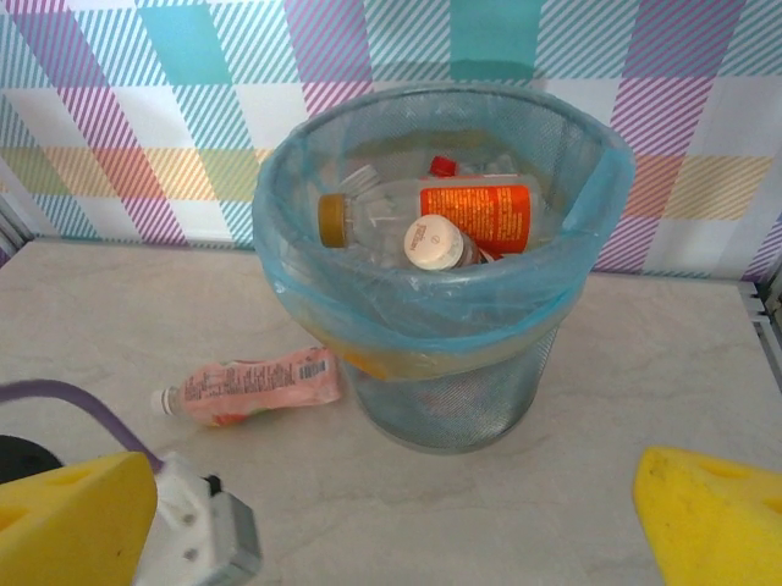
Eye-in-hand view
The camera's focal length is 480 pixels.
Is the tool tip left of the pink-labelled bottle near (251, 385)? no
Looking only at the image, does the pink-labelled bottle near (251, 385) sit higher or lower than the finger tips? higher
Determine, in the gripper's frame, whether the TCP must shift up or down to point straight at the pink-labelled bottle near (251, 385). down
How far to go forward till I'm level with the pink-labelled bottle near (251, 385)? 34.7 cm
